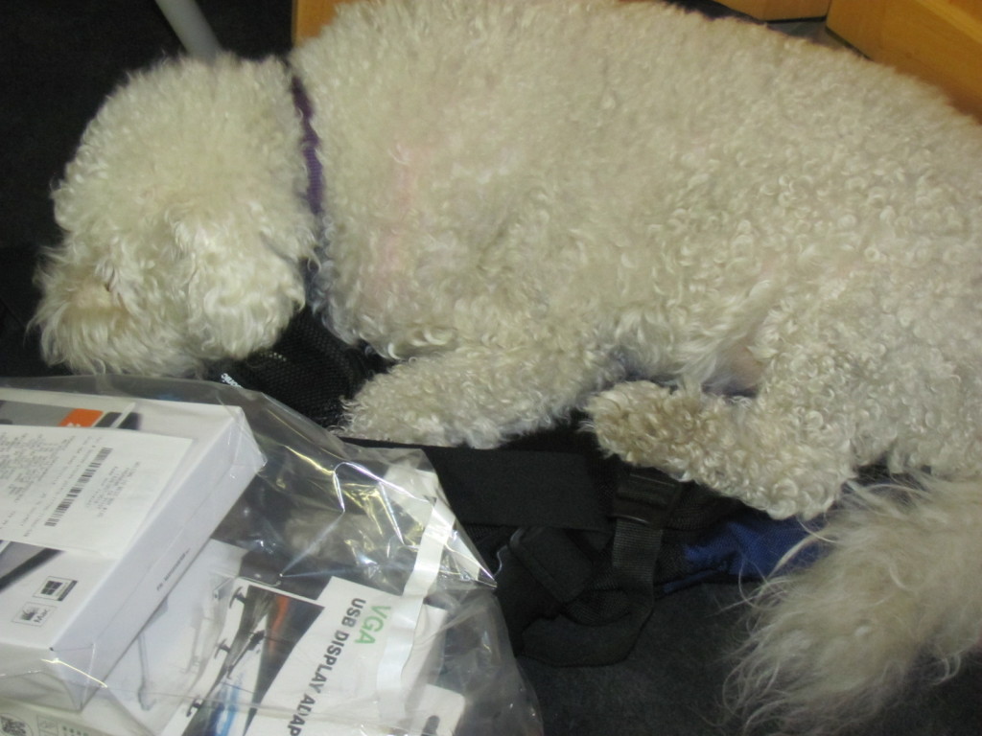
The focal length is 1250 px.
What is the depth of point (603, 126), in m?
0.866
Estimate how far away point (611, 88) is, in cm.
86.7
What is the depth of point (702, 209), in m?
0.857
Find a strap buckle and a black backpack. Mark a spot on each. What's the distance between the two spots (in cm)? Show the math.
Strap buckle: at (645, 496), depth ≈ 81.5 cm
Black backpack: at (546, 510), depth ≈ 80.1 cm
Gap across the image ≈ 6.6 cm
Depth gap = 81.5 - 80.1 = 1.4 cm
Total distance = sqrt(gap across the image^2 + depth gap^2) = sqrt(6.6^2 + 1.4^2) = 6.7 cm
